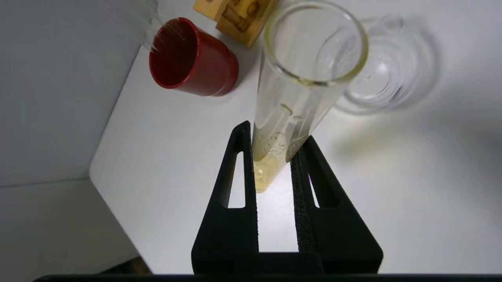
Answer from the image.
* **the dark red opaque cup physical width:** 8 cm
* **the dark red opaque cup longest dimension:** 11 cm
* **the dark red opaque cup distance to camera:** 29 cm
